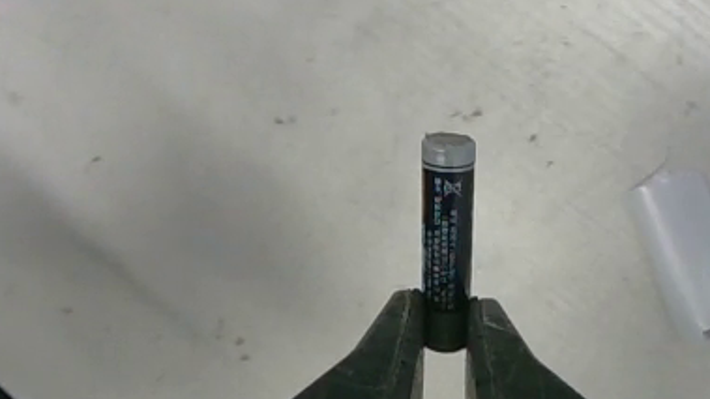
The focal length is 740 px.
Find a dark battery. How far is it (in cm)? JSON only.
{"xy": [444, 231], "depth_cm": 13.5}
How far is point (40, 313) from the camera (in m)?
0.364
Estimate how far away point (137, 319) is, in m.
0.346
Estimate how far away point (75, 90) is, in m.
0.335
